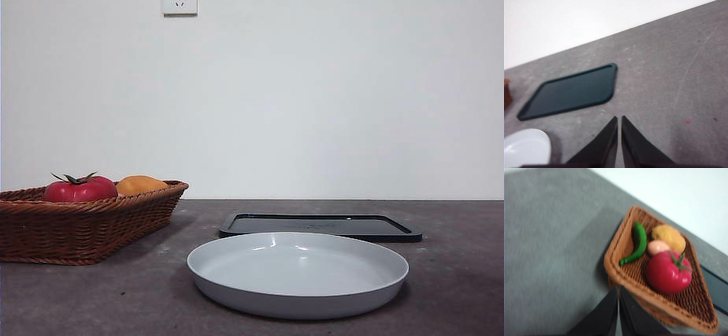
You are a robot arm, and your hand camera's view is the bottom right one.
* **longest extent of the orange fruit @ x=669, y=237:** 9.1 cm
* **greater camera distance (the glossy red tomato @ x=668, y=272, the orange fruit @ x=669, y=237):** The orange fruit
